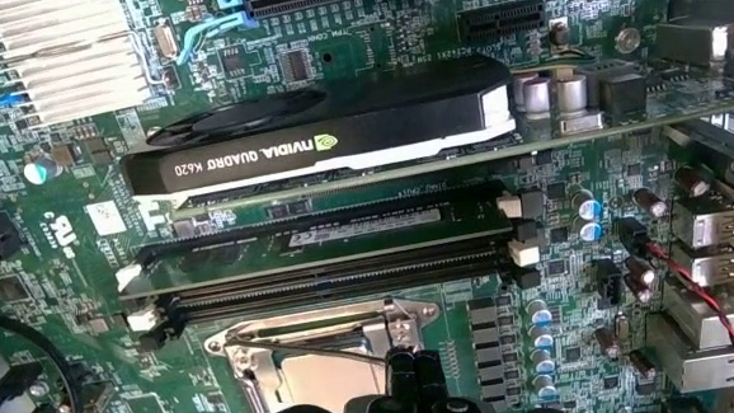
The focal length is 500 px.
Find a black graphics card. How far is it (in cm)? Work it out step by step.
Position in the image: (376, 120)
Endpoints: (123, 168), (506, 94)
Span in the image = sqrt((506 - 123)^2 + (168 - 94)^2) = 390 px
Real span: about 8.7 cm
Depth = focal length * real span / span in the image = 500 * 8.7 / 390 = 11.2 cm
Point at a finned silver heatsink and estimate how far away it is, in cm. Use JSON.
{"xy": [51, 26], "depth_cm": 15.6}
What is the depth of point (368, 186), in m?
0.187
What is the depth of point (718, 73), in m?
0.123
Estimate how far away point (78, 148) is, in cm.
18.2
